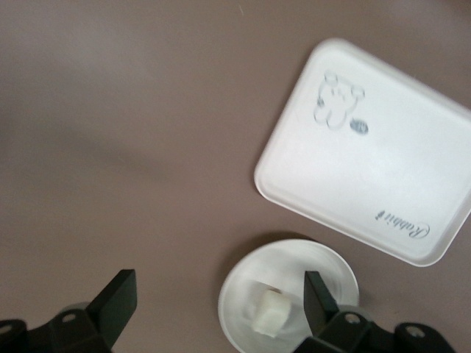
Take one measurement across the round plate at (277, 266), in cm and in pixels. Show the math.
Physical span ~ 19.5 cm
Opposite edges: (225, 334), (338, 255)
Apparent span = sqrt((338 - 225)**2 + (334 - 255)**2) = 138 px
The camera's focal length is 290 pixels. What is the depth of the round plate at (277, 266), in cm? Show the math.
Depth = focal length * physical span / apparent span = 290 * 19.5 / 138 = 41.0 cm
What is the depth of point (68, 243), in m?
0.385
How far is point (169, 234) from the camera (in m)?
0.391
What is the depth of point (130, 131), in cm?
36.2
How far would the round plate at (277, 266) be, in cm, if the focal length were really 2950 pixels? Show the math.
Depth = focal length * physical span / apparent span = 2950 * 19.5 / 138 = 416.8 cm
